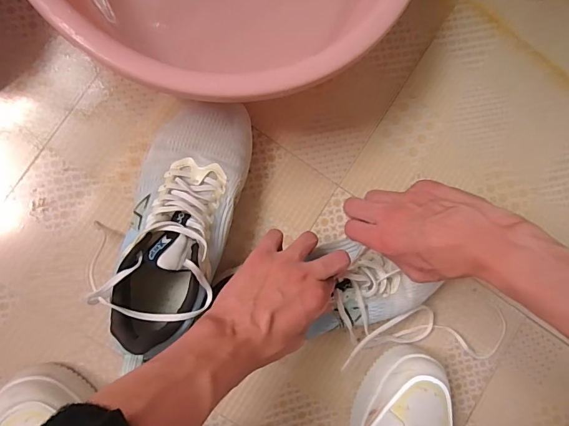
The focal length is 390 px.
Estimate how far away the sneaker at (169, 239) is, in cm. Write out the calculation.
Edge pixels: (236, 104), (123, 373)
True size across the line of sight ≈ 29.8 cm
Size in the image = √((236 - 123)² + (373 - 104)²) = 292 px
Distance = focal length × true size / size in the image = 390 × 29.8 / 292 = 39.8 cm
